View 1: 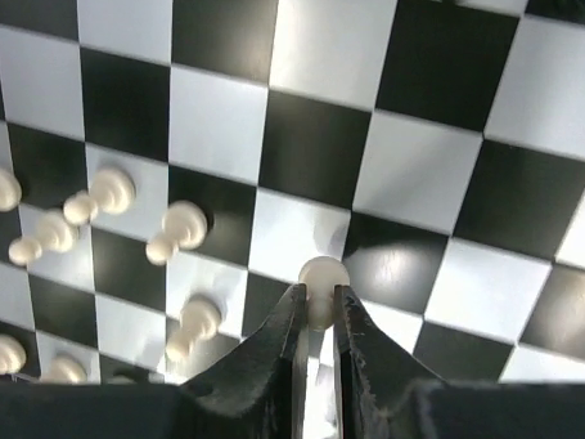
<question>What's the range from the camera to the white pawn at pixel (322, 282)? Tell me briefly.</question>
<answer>The camera is 150 mm from the white pawn at pixel (322, 282).</answer>
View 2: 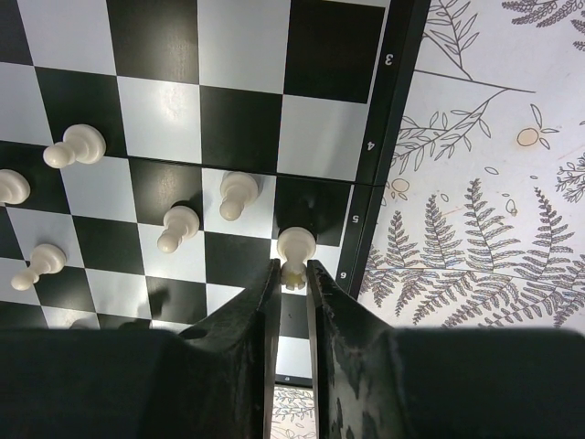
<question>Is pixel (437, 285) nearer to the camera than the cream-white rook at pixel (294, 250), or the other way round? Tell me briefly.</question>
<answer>That would be the cream-white rook at pixel (294, 250).</answer>
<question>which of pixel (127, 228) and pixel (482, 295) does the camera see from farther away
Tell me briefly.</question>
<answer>Pixel (482, 295) sits farther back.</answer>
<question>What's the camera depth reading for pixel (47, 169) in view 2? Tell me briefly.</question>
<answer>Depth: 156 mm.</answer>
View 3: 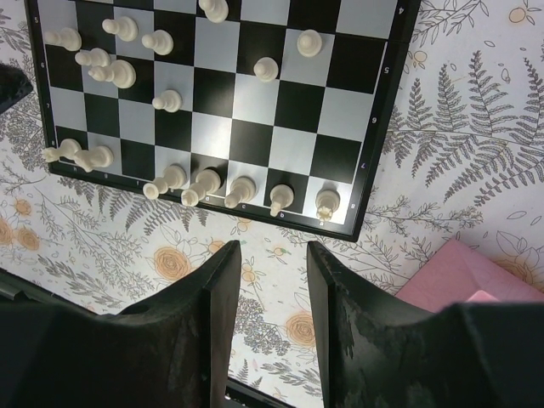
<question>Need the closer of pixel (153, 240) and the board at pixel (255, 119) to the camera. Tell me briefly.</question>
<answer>I'd say the board at pixel (255, 119).</answer>
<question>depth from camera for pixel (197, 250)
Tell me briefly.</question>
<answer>318 mm.</answer>
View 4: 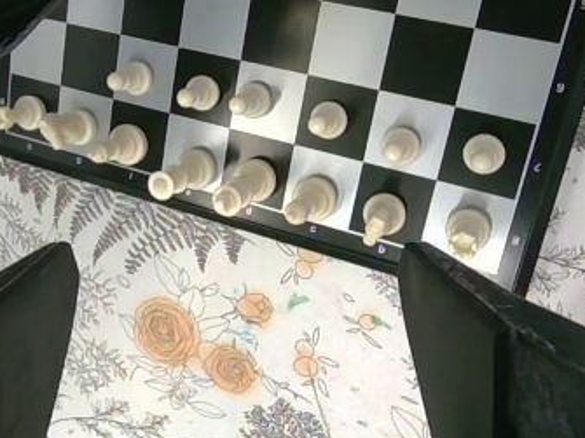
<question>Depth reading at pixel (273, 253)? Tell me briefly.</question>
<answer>The camera is 342 mm from pixel (273, 253).</answer>
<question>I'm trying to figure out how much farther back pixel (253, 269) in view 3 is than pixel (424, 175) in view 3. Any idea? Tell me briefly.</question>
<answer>66 mm farther.</answer>
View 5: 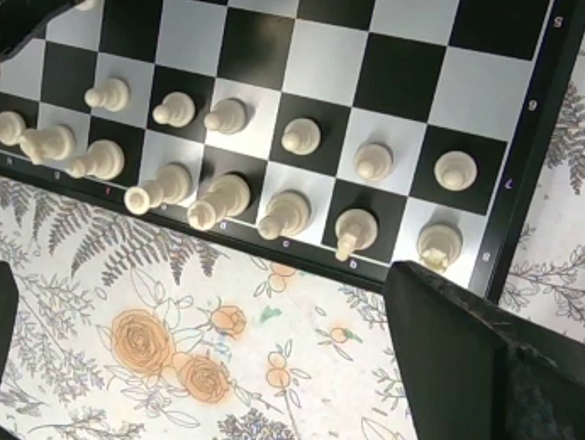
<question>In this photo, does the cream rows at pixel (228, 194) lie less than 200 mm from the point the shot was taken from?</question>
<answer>nope</answer>
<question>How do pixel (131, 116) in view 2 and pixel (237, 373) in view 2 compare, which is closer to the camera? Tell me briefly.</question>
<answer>Pixel (237, 373) in view 2 is closer.</answer>
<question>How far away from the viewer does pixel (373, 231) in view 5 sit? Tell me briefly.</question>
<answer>294 mm from the camera.</answer>
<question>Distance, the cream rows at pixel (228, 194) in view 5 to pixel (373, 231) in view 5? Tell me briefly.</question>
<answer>I'd say 66 mm.</answer>
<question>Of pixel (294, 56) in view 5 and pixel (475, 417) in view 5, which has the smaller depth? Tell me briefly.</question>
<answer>Looks like pixel (475, 417) in view 5.</answer>
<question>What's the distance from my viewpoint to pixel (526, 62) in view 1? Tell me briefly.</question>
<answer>Around 127 mm.</answer>
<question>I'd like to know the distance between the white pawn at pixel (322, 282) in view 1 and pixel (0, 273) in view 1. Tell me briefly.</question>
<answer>It's about 149 mm.</answer>
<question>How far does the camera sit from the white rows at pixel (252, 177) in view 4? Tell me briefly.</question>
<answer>Estimated at 304 mm.</answer>
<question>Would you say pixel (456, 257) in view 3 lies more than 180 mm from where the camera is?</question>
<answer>yep</answer>
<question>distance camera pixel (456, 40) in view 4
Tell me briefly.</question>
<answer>Estimated at 273 mm.</answer>
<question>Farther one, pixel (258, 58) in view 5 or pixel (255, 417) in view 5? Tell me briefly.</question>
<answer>Probably pixel (255, 417) in view 5.</answer>
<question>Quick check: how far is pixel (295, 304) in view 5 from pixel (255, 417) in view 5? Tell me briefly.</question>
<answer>Best guess: 70 mm.</answer>
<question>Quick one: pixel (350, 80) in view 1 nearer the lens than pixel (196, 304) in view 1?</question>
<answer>yep</answer>
